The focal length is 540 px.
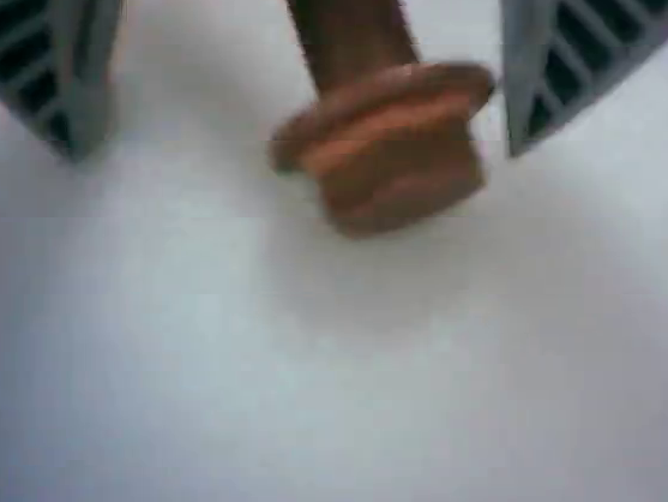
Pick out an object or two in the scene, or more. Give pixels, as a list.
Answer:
- white sheet (335, 449)

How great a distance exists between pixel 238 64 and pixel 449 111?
0.214 feet

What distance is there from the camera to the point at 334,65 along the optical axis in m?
0.076

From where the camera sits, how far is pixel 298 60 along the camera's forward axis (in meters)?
0.117

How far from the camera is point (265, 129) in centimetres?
12.7

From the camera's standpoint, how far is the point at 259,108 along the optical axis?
0.125 m

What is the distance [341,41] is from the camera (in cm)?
7.5

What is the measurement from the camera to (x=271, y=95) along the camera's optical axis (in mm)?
123

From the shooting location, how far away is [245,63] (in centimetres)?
11.9

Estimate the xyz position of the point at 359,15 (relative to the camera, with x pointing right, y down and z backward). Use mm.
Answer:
(3, -32, -74)

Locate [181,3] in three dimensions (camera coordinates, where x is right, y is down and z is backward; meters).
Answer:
(-0.032, -0.052, -0.115)

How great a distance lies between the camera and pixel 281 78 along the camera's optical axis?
0.394 feet
